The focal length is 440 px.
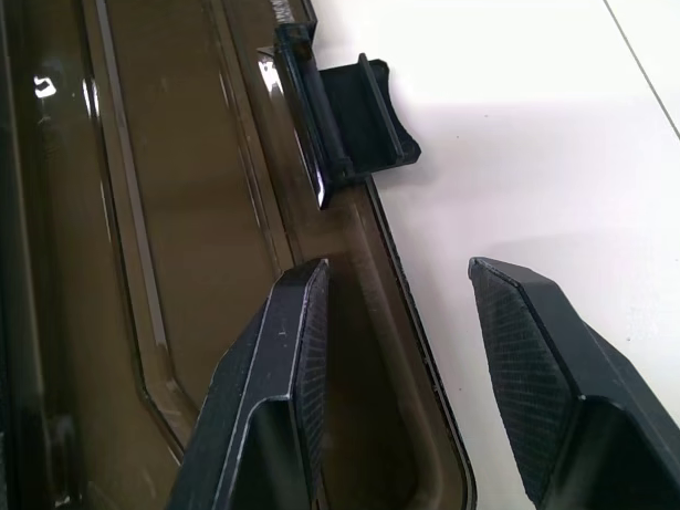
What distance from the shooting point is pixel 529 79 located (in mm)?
135

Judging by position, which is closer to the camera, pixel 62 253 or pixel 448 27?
pixel 62 253

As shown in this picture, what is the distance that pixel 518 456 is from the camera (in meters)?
0.077

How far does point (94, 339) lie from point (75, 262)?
19 mm

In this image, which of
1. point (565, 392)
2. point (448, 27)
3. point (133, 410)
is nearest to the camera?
point (565, 392)

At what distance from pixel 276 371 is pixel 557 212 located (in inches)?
3.67

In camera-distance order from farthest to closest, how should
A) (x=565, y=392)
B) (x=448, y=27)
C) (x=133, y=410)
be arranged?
(x=448, y=27) → (x=133, y=410) → (x=565, y=392)

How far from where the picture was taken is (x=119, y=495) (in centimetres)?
8.9

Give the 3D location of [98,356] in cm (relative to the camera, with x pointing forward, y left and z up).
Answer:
(9.4, 5.2, -2.2)

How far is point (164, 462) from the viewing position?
91 mm

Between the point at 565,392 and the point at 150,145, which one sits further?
the point at 150,145

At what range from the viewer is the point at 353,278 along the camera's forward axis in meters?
0.108

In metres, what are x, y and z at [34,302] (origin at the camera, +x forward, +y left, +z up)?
(0.095, 0.067, -0.010)

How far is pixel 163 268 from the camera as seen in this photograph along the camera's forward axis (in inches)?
4.00

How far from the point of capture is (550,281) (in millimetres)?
77

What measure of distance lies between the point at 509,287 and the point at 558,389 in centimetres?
2.2

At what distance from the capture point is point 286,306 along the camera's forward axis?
0.253 feet

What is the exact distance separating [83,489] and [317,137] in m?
0.092

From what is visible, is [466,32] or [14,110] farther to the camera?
[466,32]

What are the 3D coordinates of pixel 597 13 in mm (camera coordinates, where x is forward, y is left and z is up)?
(153, -92, 86)

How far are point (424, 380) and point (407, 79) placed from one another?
0.083m

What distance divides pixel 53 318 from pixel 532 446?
0.325ft

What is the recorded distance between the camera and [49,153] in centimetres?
10.4
